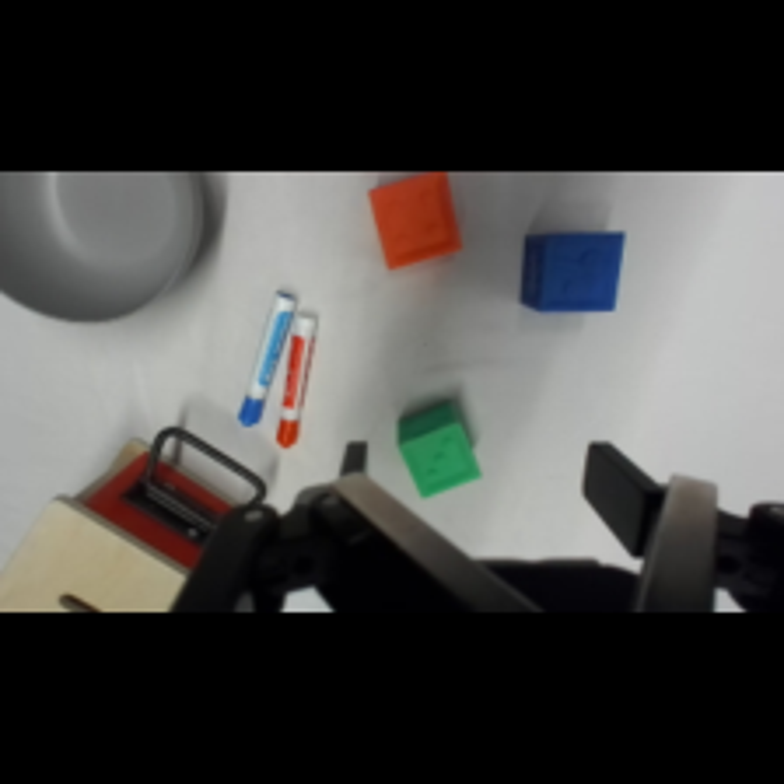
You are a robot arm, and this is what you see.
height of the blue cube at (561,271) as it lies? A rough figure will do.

5 cm

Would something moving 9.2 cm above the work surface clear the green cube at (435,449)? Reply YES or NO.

YES

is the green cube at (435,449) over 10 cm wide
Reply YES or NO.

NO

